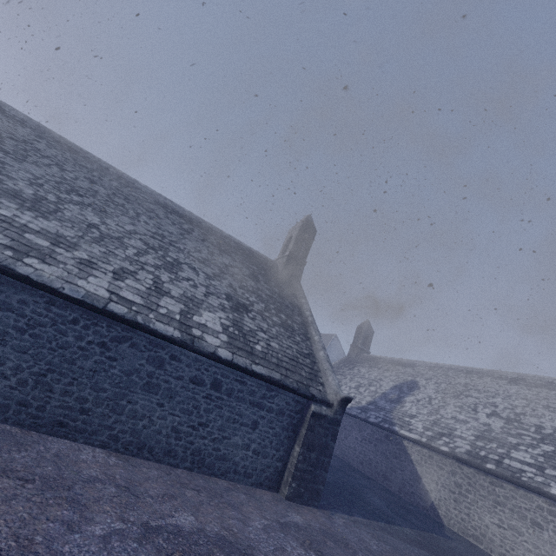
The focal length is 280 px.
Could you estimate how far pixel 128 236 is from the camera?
31.7 feet

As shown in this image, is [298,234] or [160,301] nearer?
[160,301]

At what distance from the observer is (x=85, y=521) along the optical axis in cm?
408

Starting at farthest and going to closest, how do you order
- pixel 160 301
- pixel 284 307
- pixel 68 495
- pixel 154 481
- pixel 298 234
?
pixel 298 234
pixel 284 307
pixel 160 301
pixel 154 481
pixel 68 495

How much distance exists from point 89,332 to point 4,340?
4.98ft

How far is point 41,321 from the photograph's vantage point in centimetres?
634

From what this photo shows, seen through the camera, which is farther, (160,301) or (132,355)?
(160,301)

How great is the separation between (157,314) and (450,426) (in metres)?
16.4

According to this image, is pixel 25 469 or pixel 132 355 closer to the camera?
pixel 25 469

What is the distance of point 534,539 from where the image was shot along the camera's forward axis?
33.1ft

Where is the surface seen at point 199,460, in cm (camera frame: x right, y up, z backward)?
(-208, -481, -735)

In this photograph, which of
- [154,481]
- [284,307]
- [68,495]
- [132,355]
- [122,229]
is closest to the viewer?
[68,495]

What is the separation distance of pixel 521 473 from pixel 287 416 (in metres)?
10.6

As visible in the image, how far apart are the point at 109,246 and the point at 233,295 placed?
14.5 feet

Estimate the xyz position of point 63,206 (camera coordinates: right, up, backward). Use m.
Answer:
(-6.81, 2.28, -8.84)

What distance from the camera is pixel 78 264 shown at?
736 centimetres

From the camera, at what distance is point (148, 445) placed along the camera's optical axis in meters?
6.90

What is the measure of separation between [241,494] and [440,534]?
29.9ft

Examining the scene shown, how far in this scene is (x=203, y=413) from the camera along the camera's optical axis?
7.57m

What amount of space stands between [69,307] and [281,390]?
616cm

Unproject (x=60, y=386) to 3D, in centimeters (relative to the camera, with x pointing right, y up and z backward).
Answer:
(-494, -245, -631)

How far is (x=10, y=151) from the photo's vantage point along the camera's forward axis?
952 cm

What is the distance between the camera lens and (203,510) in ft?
18.6
